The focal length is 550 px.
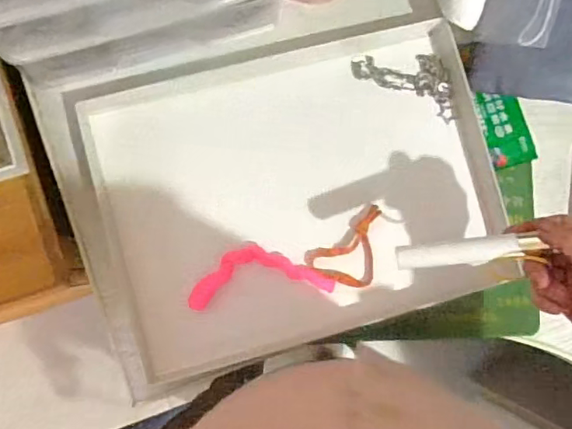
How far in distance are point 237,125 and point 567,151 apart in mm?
331

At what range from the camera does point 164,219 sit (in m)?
0.503

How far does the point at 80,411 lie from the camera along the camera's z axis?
4.057ft

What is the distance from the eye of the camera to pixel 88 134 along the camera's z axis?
48.3cm

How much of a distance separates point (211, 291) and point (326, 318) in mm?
108

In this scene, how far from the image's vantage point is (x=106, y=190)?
1.603 feet

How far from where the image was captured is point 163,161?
50.2 cm

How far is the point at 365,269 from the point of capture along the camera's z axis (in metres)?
0.512

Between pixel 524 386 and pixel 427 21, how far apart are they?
0.356 m

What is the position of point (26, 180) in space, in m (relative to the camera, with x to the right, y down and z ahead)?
(-0.201, -0.026, 0.429)

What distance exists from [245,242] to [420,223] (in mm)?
166

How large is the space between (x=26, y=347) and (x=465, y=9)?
114.3 cm

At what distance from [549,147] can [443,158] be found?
0.128 metres

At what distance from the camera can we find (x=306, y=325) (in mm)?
501

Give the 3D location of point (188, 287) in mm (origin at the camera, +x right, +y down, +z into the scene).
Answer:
(-88, 66, 502)

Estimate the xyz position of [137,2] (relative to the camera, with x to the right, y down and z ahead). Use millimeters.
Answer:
(-112, -160, 418)

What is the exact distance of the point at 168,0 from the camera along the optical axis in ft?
1.425

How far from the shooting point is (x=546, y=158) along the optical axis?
572 millimetres
